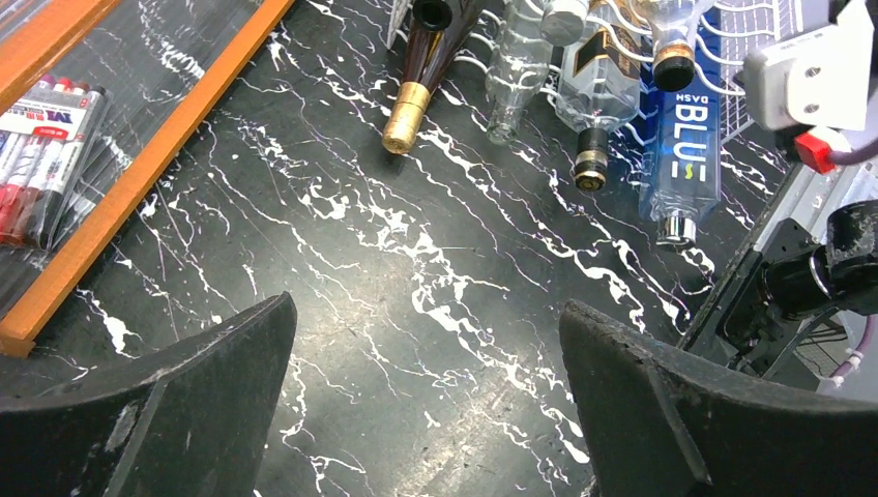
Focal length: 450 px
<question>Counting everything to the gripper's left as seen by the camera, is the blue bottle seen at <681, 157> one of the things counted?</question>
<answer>no</answer>
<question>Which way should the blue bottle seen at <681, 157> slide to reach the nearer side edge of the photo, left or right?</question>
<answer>right</answer>
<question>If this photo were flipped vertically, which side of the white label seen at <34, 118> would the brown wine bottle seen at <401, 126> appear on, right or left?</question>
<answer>right</answer>
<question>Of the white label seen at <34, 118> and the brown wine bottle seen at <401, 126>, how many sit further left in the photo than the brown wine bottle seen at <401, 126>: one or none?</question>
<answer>one</answer>
